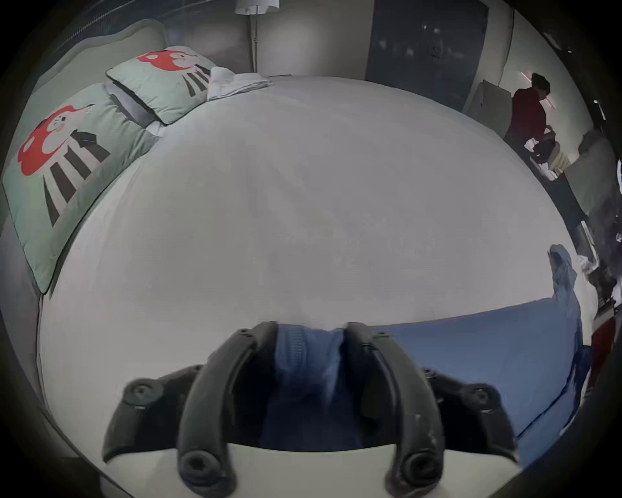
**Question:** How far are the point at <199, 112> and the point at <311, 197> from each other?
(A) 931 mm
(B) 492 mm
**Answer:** (B) 492 mm

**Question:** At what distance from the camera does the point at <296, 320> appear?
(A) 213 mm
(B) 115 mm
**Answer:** (B) 115 mm

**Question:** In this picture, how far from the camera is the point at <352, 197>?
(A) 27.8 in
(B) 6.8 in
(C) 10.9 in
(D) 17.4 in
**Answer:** (B) 6.8 in

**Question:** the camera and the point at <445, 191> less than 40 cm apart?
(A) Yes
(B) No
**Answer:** (A) Yes

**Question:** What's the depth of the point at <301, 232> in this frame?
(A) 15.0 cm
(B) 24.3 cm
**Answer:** (A) 15.0 cm

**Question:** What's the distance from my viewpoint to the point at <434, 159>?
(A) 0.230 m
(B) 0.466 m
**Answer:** (A) 0.230 m

